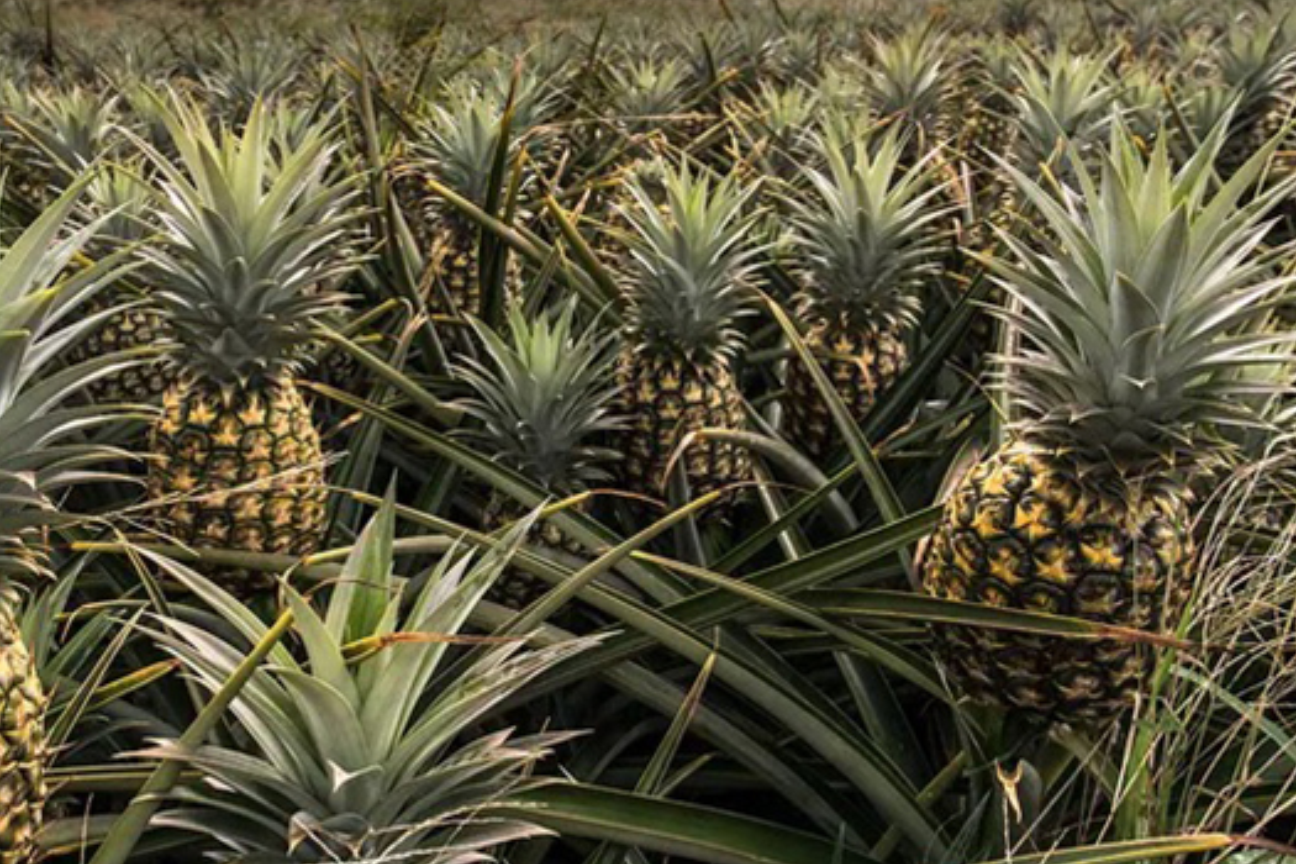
Grasp planning: width of the ripe pineapple @ (1109, 420) in inches? Return JSON. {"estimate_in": 4.7}
The length of the ripe pineapple @ (1109, 420) is what in inches? Return JSON. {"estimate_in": 12.1}
